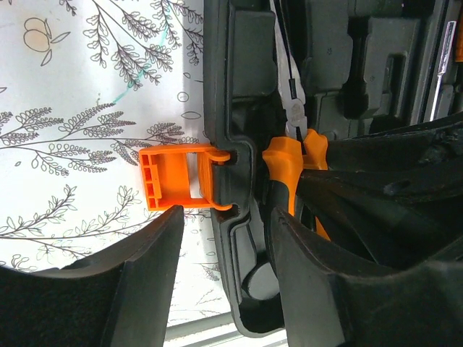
Seen from the wrist camera, the orange latch located at (164, 163) is offset from the fingertips by 35 millimeters to the left.
The approach depth from the fingertips to the orange latch located at (164, 163) is about 27 millimeters.
